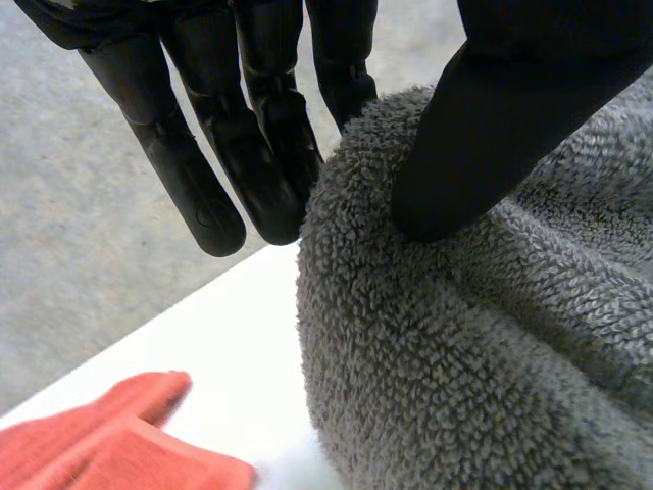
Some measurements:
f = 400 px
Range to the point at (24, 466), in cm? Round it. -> about 30 centimetres
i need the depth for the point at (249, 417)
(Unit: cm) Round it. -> about 29 centimetres
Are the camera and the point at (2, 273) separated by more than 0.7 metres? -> no
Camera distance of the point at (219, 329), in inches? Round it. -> about 17 inches
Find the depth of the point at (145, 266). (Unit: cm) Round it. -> about 56 centimetres
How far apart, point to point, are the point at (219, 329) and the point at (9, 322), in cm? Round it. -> about 29 centimetres
